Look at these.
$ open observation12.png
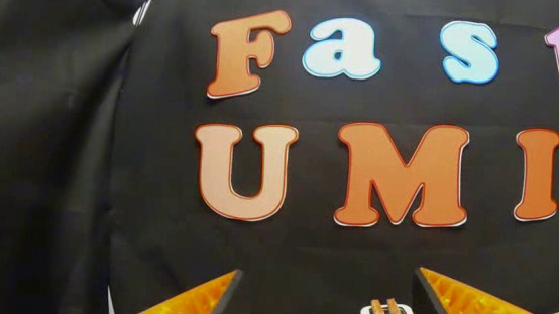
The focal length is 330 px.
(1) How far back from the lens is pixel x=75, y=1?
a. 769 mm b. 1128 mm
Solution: a.
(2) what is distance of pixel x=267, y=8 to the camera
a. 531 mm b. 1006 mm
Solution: b.
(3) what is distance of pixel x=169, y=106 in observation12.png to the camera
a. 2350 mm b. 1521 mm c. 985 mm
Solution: c.
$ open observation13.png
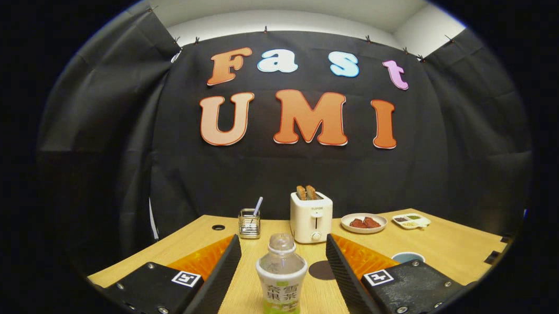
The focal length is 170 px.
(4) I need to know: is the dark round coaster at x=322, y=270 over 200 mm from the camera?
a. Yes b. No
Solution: a.
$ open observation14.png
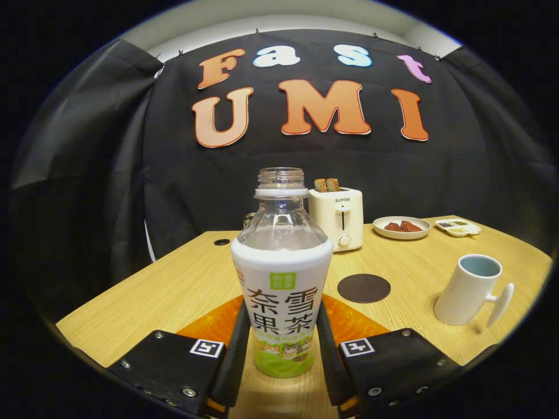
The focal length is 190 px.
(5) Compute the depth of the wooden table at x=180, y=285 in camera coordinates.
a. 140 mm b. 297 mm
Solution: b.
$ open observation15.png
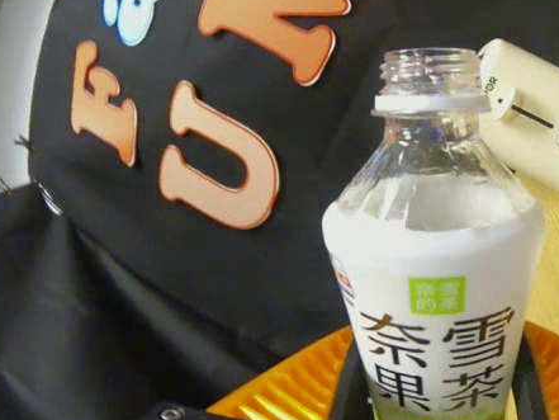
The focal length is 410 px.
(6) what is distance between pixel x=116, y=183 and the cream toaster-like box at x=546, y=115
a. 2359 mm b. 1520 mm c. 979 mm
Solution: c.
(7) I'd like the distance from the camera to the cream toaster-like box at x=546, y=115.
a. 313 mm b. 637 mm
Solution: a.
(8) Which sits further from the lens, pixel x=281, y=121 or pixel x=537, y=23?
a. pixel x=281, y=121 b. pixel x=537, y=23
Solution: a.
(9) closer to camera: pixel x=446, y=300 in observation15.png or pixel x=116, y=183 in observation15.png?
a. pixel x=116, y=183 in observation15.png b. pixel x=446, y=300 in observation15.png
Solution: b.
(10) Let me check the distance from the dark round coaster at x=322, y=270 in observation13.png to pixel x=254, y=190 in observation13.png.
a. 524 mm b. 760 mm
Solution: a.
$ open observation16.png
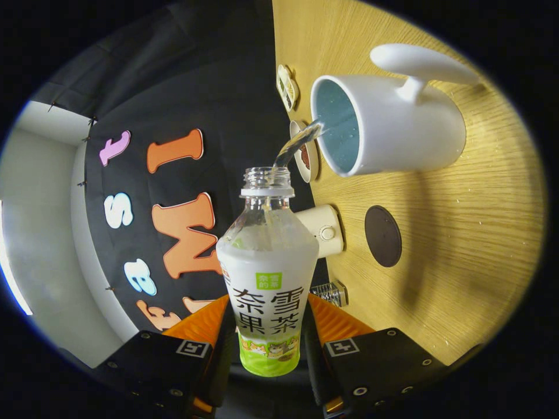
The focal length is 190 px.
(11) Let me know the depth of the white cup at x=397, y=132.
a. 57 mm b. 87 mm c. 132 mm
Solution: b.
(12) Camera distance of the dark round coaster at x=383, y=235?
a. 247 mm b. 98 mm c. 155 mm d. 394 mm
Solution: a.
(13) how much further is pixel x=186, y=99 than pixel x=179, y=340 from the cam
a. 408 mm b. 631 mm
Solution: b.
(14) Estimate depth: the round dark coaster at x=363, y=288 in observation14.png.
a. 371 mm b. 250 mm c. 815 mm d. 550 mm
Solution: b.
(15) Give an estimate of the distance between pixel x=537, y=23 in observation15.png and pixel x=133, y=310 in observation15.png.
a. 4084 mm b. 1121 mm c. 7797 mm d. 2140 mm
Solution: b.
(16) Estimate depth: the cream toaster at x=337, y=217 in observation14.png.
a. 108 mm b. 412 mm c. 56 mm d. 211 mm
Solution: b.
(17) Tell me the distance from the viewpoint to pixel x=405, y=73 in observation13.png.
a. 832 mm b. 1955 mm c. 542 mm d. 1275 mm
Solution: a.
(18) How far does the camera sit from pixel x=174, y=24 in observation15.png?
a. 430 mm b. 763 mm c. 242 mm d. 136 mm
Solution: b.
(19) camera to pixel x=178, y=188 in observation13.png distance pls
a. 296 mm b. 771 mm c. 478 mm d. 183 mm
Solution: b.
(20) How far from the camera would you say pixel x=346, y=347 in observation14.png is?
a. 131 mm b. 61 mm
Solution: b.
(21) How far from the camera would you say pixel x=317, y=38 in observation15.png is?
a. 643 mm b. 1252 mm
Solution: a.
